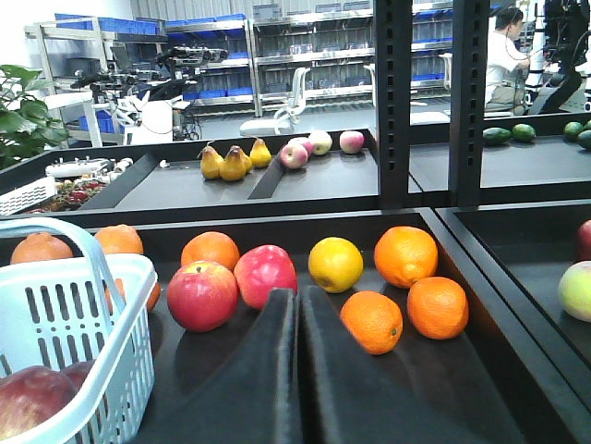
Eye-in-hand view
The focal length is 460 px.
Question: If this photo were printed on thin paper and viewed from the front, which side would the apple at [201, 295] be on, right or left?
Answer: left

Question: To spot the apple at [201, 295] near the beginning of an edge-to-edge sweep of the photo, should the sweep begin at the left or right edge?
Answer: left

